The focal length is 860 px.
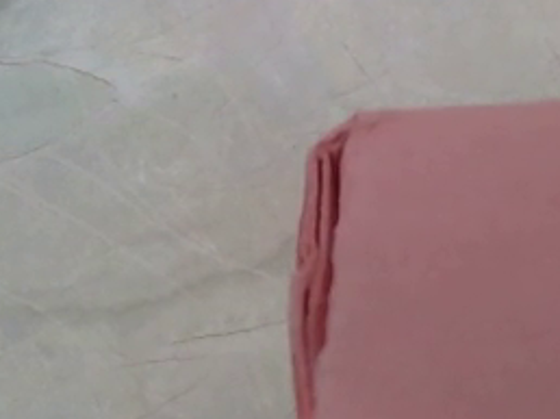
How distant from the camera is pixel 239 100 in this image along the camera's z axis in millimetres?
206

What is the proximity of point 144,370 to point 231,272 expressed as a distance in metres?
0.03

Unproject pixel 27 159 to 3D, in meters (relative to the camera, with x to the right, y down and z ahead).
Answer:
(-0.059, -0.012, 0.214)

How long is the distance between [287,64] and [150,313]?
0.07m

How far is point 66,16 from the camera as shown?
243 millimetres

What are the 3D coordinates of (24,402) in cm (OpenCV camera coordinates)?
(-4.8, 3.7, 17.3)

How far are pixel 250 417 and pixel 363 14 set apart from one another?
0.346ft

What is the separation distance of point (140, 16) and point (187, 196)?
0.218 feet

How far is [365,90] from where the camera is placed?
0.644ft

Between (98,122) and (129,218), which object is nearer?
(129,218)

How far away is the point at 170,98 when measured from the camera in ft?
0.70

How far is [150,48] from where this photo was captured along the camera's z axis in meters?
0.23

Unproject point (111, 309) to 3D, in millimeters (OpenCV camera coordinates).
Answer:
(-33, 20, 180)

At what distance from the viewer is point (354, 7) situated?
0.701ft

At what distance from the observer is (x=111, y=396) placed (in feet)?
0.55

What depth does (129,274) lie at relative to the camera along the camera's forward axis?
184 mm

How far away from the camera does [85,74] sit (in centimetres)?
22.6

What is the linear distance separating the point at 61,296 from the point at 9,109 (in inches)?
2.47
